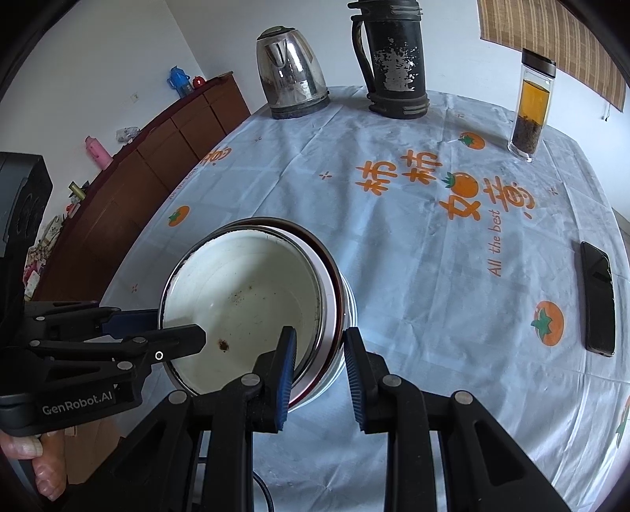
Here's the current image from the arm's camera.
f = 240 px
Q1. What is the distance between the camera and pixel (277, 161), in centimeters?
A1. 41.3 centimeters from the camera.

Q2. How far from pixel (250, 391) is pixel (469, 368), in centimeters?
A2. It comes to 20.8 centimeters.

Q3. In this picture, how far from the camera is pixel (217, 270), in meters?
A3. 0.161 meters.

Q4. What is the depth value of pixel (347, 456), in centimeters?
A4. 17.1 centimeters, roughly.

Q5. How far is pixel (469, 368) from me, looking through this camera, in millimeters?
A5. It's about 183 millimeters away.

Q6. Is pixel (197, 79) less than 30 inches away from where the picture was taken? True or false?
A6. False.

